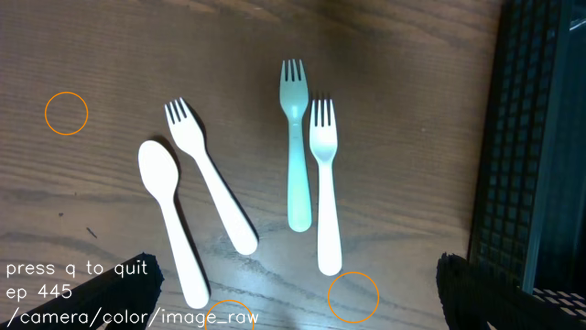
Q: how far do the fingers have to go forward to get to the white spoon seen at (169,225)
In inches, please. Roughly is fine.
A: Approximately 6 inches.
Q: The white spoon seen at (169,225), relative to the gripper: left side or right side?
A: Left, I think.
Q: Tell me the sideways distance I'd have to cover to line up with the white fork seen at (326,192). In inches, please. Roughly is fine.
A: Best guess: 1 inch to the right.
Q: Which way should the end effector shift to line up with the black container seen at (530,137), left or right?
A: Going by the photo, right.
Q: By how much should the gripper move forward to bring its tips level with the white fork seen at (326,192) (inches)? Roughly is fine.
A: Something like 7 inches.
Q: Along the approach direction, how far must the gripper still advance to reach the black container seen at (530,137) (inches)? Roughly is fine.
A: That'd be 5 inches.
